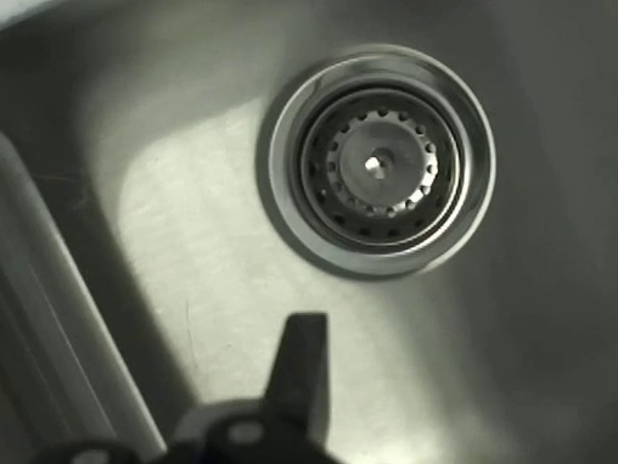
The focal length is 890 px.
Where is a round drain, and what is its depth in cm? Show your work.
Location: (380, 156)
Edge pixels: (273, 216), (482, 112)
Apparent size = √((482 - 273)² + (216 - 112)²) = 233 px
Real size ≈ 12.1 cm
Depth = focal length · real size / apparent size = 890 · 12.1 / 233 = 46.2 cm
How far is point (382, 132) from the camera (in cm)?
46.8
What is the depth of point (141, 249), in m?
0.465
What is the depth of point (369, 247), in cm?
47.2
